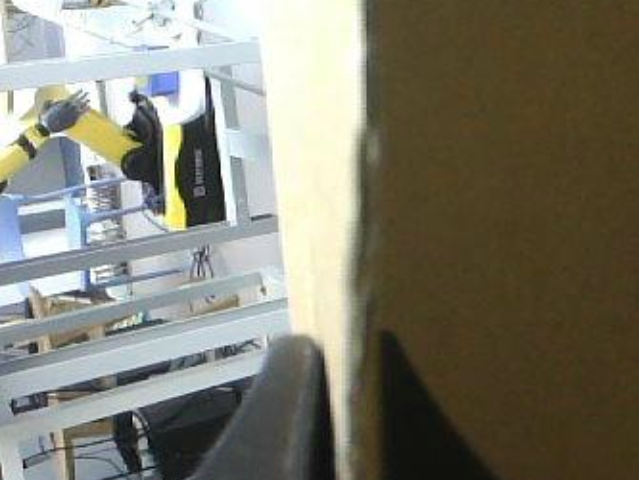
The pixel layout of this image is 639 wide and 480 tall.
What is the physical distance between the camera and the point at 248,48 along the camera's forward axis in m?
1.991

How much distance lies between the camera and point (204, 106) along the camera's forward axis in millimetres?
2430

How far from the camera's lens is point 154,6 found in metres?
2.393

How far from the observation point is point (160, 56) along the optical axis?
194.1cm

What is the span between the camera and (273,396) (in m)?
0.100

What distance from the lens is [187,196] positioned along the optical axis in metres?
3.319

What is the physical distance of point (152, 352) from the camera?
2.200m

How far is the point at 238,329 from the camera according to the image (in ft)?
7.353

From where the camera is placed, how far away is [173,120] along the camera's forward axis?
2616mm

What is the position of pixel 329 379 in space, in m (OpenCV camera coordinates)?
(0.001, 0.015, 0.104)
